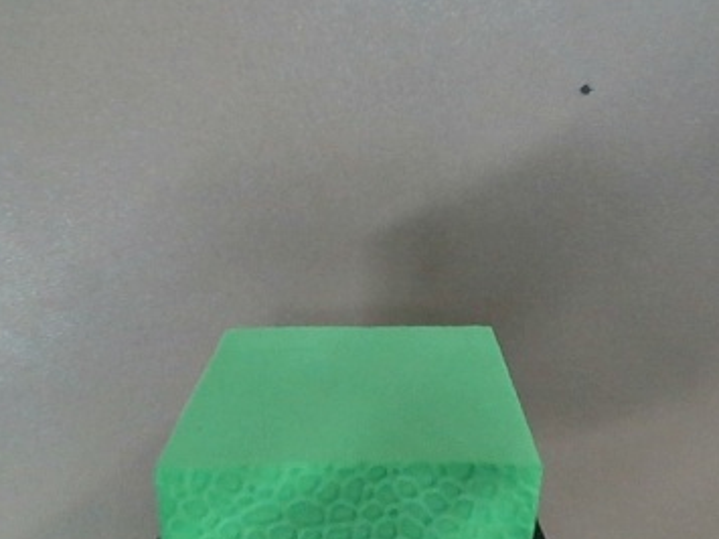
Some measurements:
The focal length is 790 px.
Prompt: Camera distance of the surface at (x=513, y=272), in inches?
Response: 8.5 in

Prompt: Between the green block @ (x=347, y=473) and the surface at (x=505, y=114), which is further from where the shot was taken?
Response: The surface at (x=505, y=114)

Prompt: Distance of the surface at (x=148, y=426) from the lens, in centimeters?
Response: 23.8 cm

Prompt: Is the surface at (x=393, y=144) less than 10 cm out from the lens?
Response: Nope

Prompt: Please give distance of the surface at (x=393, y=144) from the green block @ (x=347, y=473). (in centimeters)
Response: 11.0 cm

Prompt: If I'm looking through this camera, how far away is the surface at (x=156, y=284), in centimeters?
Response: 22.7 cm

